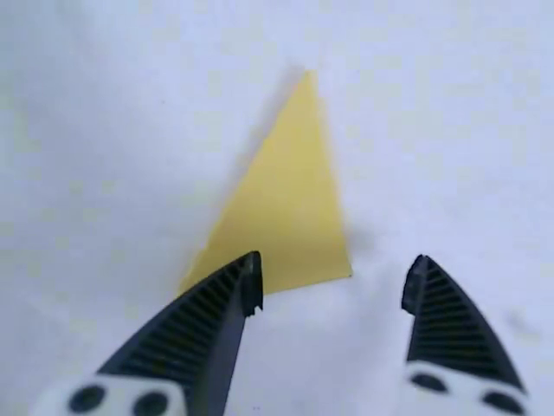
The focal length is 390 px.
i need the depth for the yellow triangle near [281, 204]
Measure in inches. No need to be exact. Number only. Answer: 5
depth of the surface at [306, 175]
Measure in inches. No need to be exact. Number only. Answer: 5
The surface at [170, 109] further away than the surface at [75, 266]? (yes/no) Answer: no
How far is it from the yellow triangle near [281, 204] over to the surface at [170, 109], in inches? No need to be exact. Number only. Answer: 2
I'm trying to figure out how much farther back the surface at [344, 303] is than the surface at [274, 67]. Any idea, in inches? No need to be exact. Number only. Answer: 1
Depth-wise, which is further back, the surface at [393, 120] or the surface at [110, 386]? Answer: surface at [393, 120]
